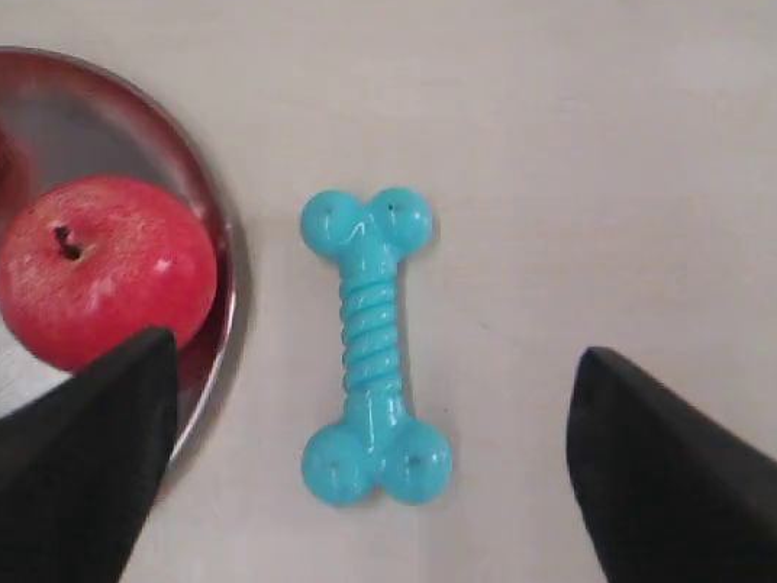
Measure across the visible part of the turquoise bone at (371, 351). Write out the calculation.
Real span: about 12.2 cm
Endpoints: (366, 201), (377, 490)
Span in the image = sqrt((377 - 366)^2 + (490 - 201)^2) = 289 px
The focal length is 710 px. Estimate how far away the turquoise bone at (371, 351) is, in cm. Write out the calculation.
Distance from the camera = focal length * real span / span in the image = 710 * 12.2 / 289 = 30.0 cm
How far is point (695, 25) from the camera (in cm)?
38.0
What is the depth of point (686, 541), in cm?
8.2
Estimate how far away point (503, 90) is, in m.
0.371
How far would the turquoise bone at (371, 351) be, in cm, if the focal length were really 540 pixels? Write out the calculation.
Distance from the camera = focal length * real span / span in the image = 540 * 12.2 / 289 = 22.8 cm
